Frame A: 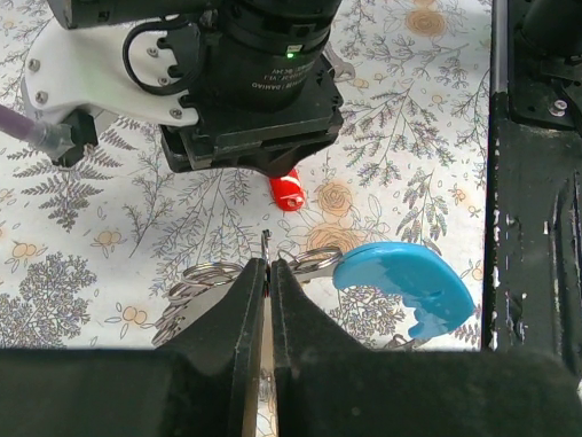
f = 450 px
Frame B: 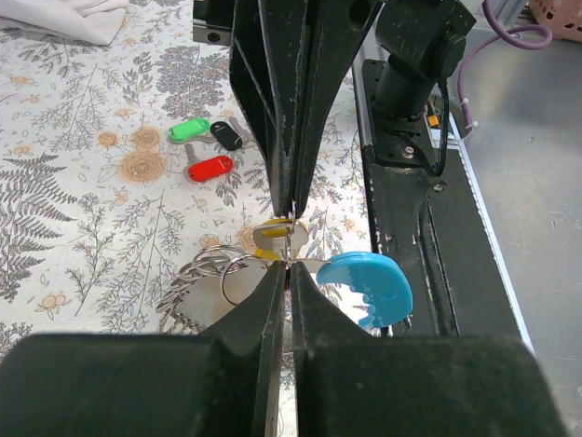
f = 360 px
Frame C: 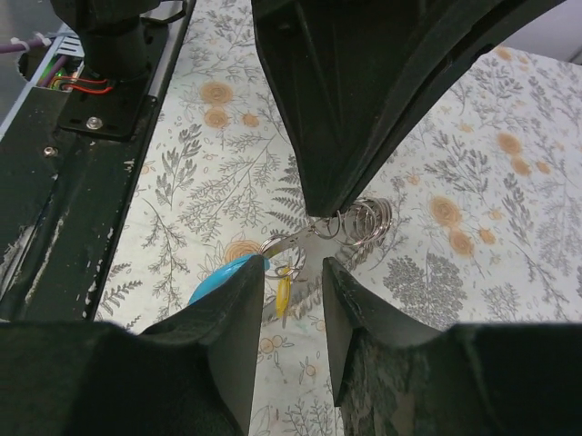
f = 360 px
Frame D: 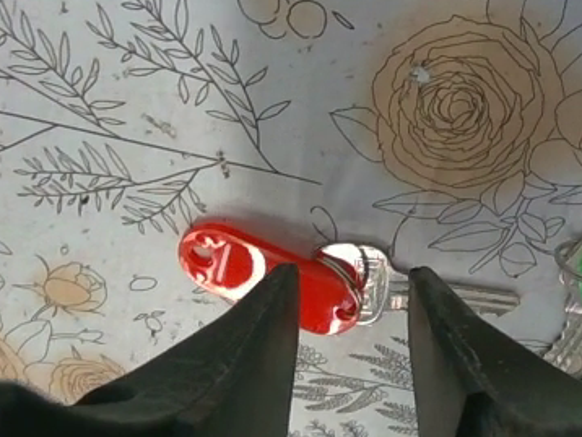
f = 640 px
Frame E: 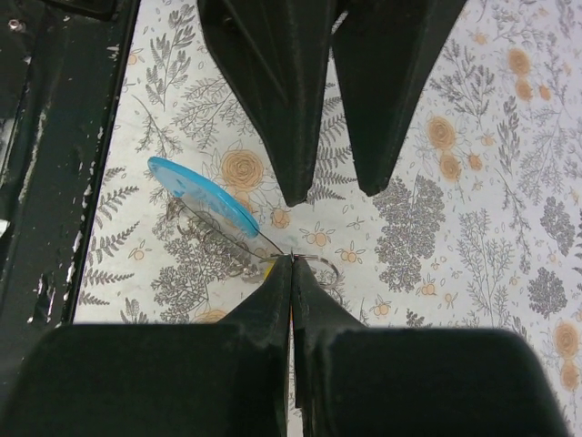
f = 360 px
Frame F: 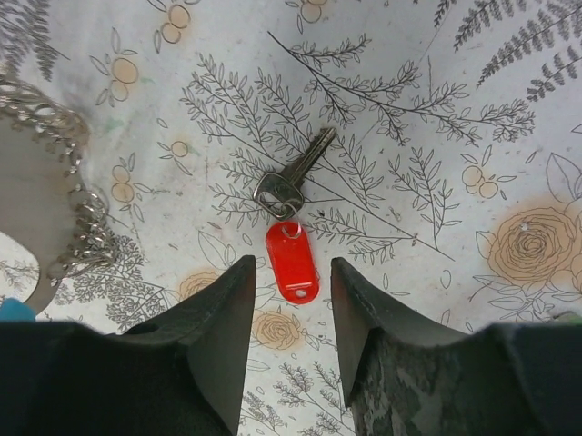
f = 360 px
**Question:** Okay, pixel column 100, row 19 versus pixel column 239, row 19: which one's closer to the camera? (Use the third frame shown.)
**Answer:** pixel column 100, row 19

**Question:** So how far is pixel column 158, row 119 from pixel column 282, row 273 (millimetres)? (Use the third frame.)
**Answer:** about 218 millimeters

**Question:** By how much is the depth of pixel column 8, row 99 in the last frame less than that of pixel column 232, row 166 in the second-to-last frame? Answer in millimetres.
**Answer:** 151 millimeters

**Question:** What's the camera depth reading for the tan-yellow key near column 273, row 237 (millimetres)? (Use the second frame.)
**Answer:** about 163 millimeters

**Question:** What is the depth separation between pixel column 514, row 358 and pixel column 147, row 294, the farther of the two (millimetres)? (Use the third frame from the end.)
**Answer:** about 88 millimeters

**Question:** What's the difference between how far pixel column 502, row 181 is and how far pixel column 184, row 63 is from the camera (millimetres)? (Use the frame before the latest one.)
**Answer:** about 98 millimeters

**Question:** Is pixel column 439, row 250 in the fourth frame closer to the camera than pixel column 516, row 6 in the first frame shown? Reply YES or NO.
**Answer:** YES

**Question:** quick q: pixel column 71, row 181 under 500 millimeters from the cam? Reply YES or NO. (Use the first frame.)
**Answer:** YES

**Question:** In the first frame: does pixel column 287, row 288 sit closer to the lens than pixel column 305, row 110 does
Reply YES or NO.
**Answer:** YES

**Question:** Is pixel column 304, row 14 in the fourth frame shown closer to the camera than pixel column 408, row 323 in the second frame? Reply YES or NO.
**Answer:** YES

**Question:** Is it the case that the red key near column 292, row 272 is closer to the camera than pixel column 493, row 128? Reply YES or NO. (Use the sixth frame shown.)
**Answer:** NO

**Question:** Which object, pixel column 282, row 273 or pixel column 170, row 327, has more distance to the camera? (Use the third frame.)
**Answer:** pixel column 282, row 273

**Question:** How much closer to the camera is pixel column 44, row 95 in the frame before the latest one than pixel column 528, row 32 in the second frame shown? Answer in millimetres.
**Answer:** 352 millimeters

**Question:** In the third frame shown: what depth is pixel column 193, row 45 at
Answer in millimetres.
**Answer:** about 454 millimeters

